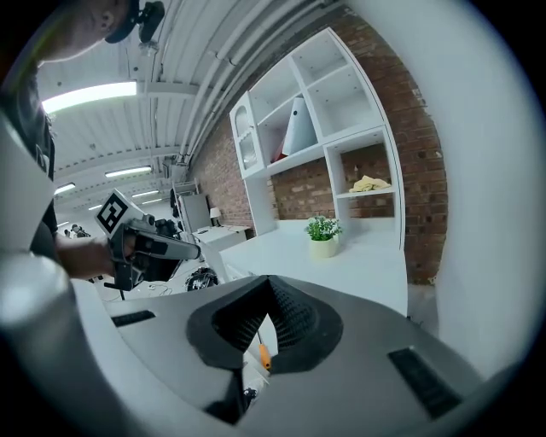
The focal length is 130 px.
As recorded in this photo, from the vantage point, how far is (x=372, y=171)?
2.097ft

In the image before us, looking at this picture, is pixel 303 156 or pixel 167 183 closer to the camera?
pixel 303 156

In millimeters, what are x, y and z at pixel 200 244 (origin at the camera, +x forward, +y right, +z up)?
(2015, -1175, -512)

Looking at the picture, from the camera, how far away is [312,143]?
2.523ft

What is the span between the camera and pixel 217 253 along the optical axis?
1.423 metres

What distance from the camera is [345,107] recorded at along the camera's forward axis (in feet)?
1.888

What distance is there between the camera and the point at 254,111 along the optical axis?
0.799 m

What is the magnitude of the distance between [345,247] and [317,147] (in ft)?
1.673

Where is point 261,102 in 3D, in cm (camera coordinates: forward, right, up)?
(84.4, -6.8, 89.6)

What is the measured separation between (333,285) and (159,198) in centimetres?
550.0

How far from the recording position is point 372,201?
679mm

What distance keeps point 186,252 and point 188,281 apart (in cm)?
221.4

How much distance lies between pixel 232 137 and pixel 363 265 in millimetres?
1928

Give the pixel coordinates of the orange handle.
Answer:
(265, 358)

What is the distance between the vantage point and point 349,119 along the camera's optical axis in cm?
58.3

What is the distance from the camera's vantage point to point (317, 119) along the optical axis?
519 mm

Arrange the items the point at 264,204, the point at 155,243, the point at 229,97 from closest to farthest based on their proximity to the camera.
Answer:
the point at 155,243
the point at 264,204
the point at 229,97

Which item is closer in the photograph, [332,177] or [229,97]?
[332,177]
